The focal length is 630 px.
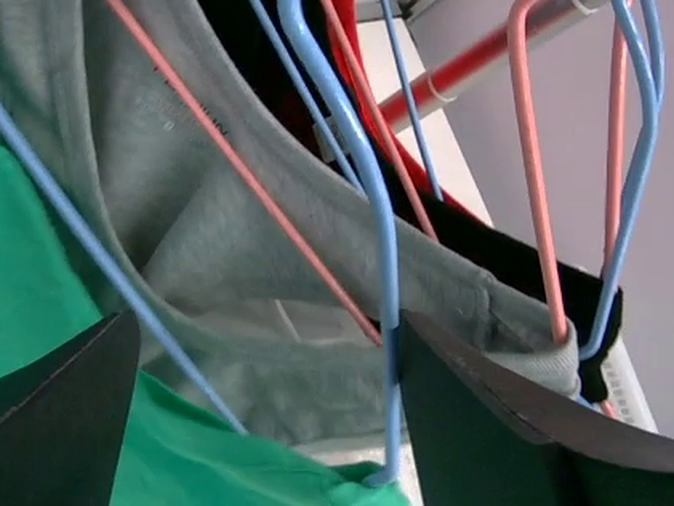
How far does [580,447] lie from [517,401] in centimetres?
2.0

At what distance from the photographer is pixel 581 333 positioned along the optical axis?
242 mm

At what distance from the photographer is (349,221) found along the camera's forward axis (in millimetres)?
242

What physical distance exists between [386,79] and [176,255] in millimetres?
549

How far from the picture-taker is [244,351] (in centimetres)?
28.8

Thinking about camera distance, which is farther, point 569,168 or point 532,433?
point 569,168

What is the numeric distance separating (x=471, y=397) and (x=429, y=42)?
2.664ft

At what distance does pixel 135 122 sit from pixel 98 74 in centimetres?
2.4

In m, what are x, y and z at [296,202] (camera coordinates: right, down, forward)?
(-0.016, -0.019, 0.239)

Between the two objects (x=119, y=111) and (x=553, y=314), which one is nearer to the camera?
(x=553, y=314)

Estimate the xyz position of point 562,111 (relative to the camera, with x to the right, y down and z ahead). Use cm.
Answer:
(26.1, -16.5, 75.8)

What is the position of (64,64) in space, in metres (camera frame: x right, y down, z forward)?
(-0.100, -0.069, 0.221)

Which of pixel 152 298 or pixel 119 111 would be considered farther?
pixel 152 298

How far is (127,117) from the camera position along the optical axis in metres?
0.244

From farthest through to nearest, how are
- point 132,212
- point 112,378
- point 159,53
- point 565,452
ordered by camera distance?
point 132,212, point 159,53, point 112,378, point 565,452

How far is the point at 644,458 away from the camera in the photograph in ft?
0.222

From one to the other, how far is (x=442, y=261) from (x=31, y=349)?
170mm

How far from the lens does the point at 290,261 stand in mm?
264

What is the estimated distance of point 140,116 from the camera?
243mm

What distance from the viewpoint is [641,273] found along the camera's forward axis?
0.753 meters

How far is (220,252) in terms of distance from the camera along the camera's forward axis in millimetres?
268

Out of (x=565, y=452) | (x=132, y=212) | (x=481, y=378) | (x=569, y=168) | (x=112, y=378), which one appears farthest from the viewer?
(x=569, y=168)

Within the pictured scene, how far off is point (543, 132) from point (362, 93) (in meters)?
0.554
